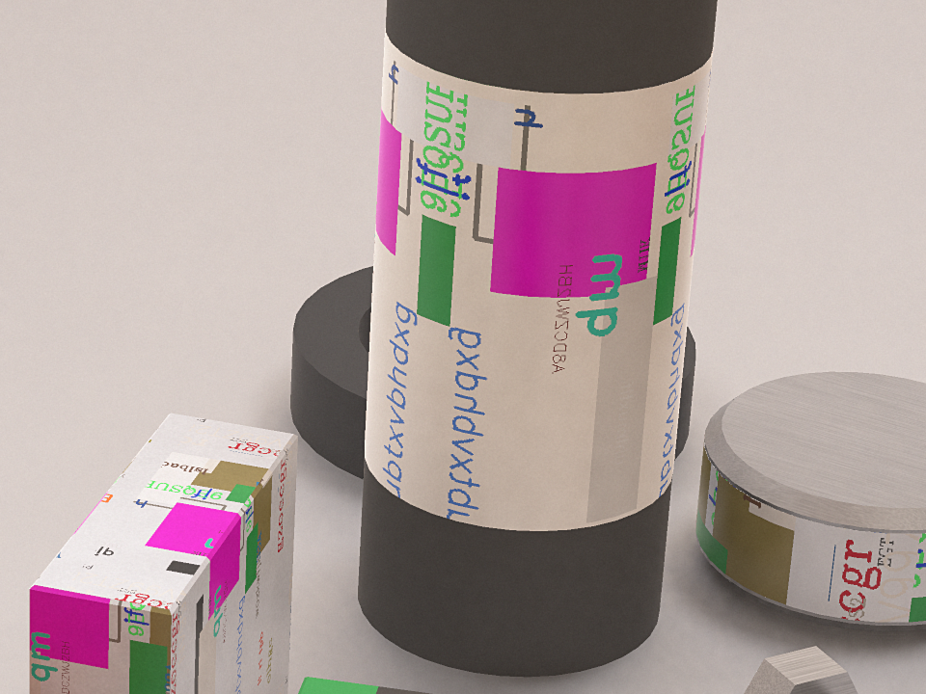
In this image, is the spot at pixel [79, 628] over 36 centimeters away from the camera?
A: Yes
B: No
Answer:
A
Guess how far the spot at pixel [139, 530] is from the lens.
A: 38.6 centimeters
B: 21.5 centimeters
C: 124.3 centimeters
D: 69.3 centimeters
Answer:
D
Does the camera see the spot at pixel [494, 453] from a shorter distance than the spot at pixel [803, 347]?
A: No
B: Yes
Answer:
B
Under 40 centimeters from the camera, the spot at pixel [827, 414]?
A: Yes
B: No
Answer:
B
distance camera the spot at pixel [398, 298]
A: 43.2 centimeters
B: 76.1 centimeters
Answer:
B
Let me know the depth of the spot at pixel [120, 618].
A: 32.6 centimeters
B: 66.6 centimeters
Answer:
B
